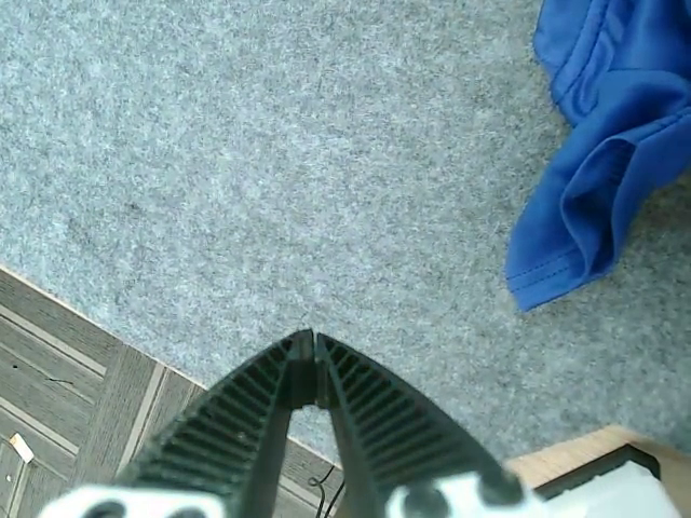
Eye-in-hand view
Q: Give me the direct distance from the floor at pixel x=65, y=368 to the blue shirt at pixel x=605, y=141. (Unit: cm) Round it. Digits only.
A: 121
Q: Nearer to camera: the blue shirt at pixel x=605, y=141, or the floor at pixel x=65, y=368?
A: blue shirt
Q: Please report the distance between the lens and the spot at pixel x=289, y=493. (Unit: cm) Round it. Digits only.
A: 102
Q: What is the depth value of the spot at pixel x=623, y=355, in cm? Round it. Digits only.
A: 22
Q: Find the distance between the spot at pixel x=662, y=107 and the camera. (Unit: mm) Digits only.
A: 172
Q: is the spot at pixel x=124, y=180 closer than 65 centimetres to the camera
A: yes
